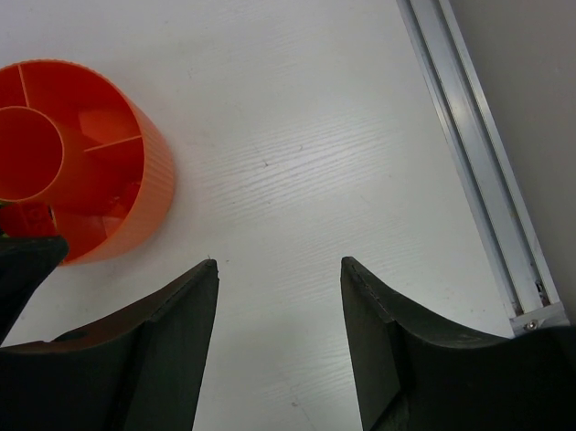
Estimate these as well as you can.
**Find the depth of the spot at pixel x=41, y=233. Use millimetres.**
203mm.

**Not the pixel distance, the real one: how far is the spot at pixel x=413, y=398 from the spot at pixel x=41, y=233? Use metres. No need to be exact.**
0.21m.

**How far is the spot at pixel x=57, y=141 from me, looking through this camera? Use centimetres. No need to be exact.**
28cm.

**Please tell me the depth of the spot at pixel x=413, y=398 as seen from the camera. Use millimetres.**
63mm.

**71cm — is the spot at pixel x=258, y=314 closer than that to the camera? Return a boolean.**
True

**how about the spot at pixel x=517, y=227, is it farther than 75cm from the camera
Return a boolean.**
False

